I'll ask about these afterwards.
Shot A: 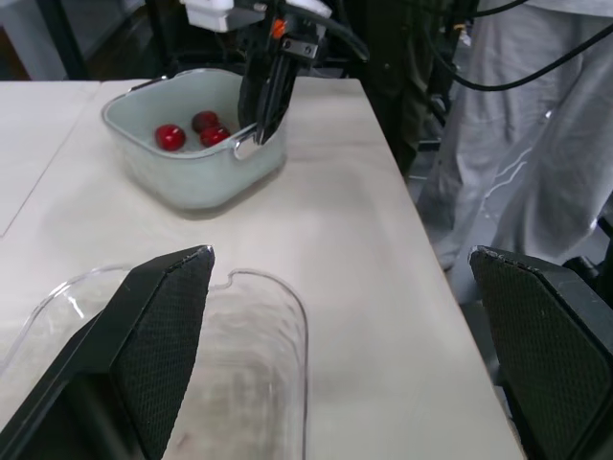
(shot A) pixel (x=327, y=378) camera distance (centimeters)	25
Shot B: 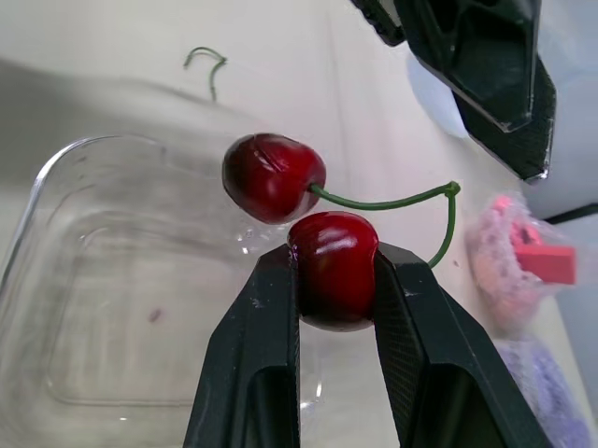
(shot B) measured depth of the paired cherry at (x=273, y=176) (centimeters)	10
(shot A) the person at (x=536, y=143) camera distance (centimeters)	84
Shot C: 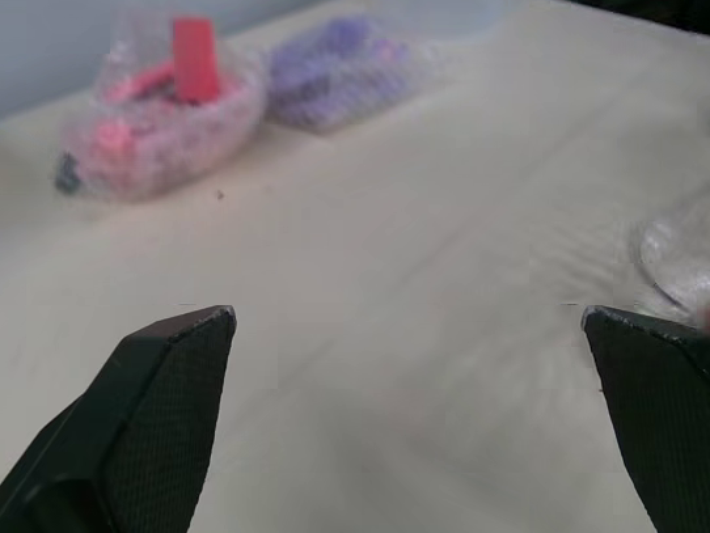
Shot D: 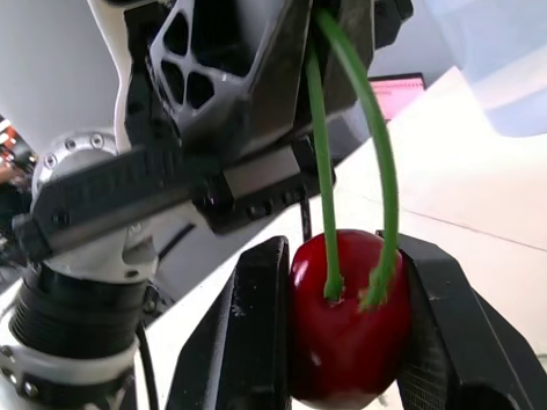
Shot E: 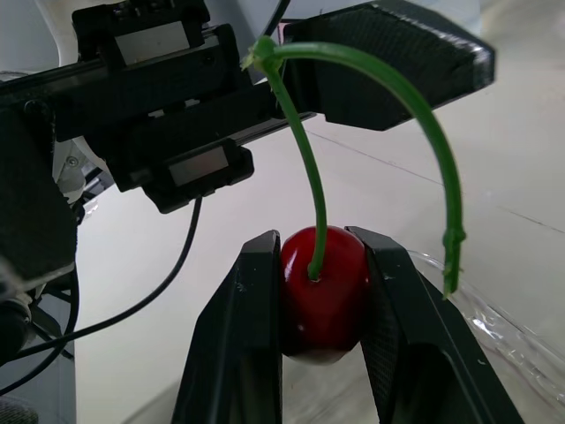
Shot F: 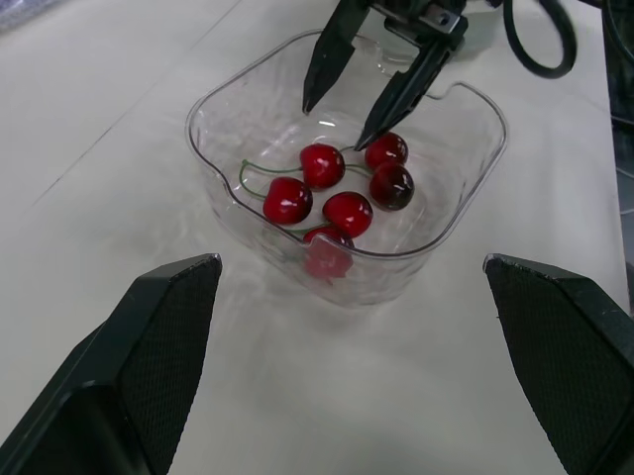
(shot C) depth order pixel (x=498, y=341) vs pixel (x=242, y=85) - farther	pixel (x=242, y=85)
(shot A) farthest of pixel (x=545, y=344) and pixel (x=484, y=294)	pixel (x=484, y=294)
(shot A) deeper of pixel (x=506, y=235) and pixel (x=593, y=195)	pixel (x=506, y=235)
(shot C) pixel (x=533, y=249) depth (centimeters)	33
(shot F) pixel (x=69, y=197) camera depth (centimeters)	26
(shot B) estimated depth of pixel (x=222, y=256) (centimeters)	27
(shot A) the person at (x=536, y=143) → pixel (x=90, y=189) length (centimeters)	88
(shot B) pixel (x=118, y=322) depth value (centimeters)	22
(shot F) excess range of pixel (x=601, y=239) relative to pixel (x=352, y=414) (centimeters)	9
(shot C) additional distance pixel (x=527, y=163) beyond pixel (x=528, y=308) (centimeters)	12
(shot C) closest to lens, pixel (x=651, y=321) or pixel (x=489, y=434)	pixel (x=651, y=321)
